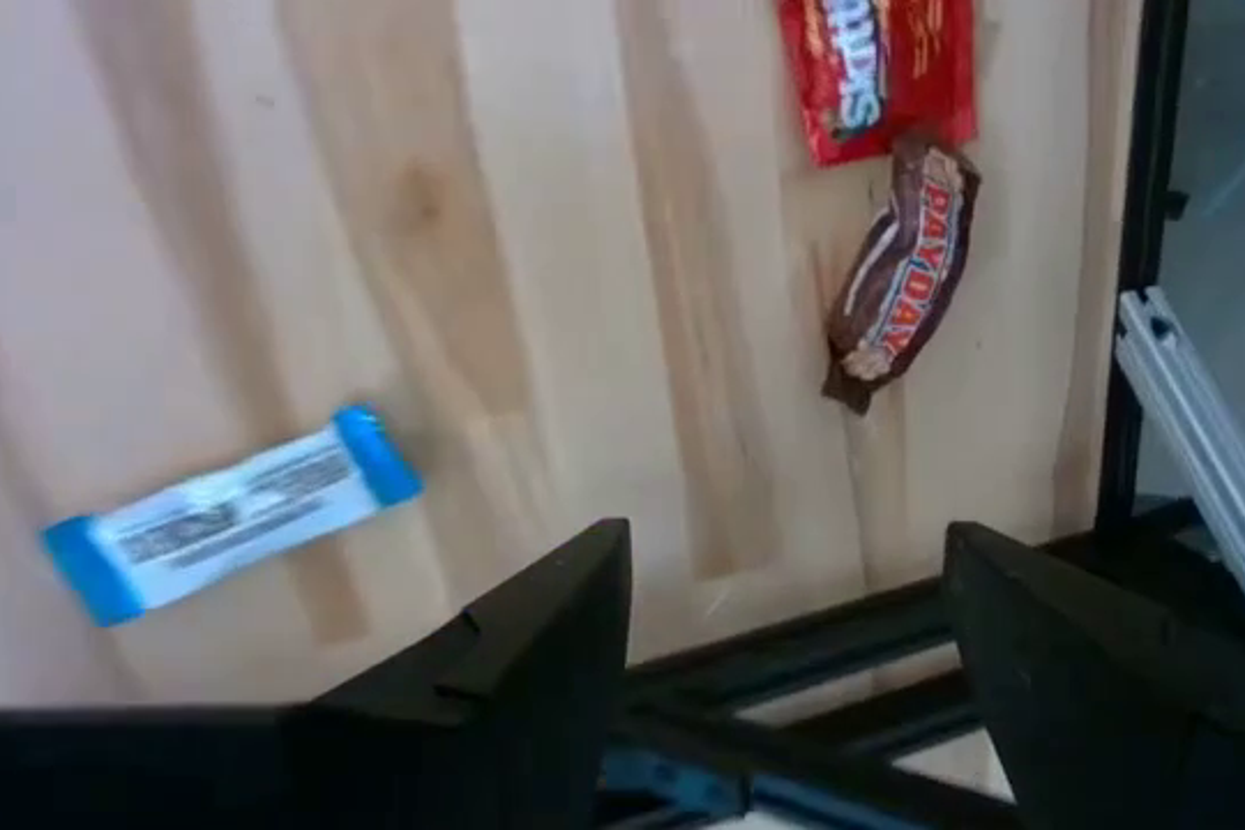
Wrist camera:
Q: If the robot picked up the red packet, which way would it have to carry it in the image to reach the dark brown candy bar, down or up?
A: Down.
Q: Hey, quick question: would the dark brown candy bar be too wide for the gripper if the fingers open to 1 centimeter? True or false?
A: True.
